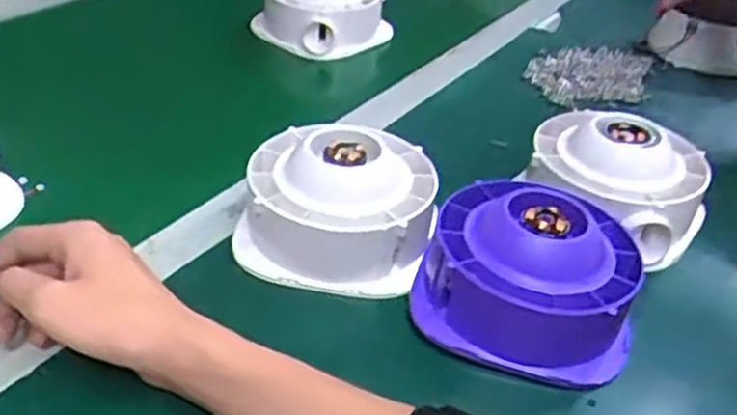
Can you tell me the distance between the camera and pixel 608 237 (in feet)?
1.56

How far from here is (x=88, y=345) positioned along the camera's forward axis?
0.38 m

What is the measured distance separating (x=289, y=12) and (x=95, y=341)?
50.0cm

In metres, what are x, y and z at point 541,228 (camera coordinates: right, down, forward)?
(0.103, 0.012, 0.457)

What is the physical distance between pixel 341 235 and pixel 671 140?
266mm

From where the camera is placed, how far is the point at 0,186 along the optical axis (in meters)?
0.54

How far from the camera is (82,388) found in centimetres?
41.1

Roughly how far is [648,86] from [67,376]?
617 millimetres

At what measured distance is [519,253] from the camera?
1.477 ft

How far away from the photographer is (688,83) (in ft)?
2.60

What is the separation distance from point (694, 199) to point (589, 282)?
14.3cm

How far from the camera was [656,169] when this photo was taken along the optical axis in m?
0.55

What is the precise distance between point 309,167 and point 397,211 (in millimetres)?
65

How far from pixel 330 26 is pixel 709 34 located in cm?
38.8

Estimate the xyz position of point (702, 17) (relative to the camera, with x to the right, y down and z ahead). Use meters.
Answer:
(0.344, -0.195, 0.788)

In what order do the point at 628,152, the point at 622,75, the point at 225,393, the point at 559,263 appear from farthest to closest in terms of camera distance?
1. the point at 622,75
2. the point at 628,152
3. the point at 559,263
4. the point at 225,393

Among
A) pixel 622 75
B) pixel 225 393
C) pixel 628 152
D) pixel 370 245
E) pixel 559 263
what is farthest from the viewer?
pixel 622 75

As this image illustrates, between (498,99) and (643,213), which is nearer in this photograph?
(643,213)

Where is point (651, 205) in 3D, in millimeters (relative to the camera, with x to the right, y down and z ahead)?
(194, -2, 526)

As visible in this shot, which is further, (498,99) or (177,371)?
(498,99)

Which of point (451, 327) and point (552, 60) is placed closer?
point (451, 327)

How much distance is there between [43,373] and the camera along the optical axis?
0.42m

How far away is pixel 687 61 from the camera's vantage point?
801 millimetres
